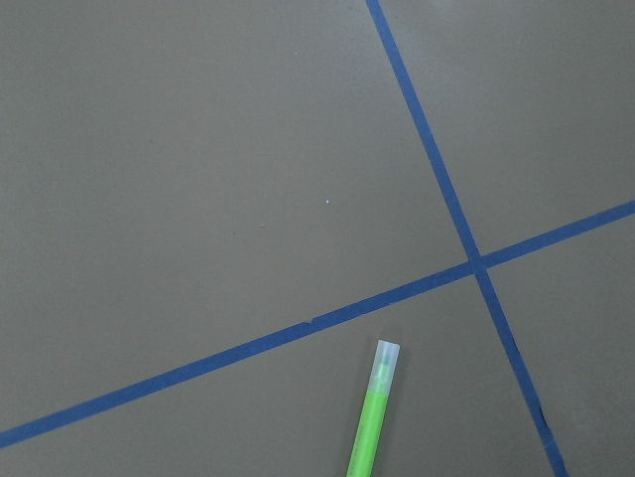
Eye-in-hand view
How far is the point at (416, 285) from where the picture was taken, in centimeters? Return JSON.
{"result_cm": 34.3}
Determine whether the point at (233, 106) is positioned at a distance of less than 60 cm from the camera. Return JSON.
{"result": true}
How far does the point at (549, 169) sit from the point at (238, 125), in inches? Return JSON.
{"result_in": 9.8}
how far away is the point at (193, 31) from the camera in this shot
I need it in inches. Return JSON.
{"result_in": 14.2}
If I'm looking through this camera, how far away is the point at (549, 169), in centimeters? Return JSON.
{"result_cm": 36.9}
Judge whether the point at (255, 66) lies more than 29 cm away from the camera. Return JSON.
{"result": true}
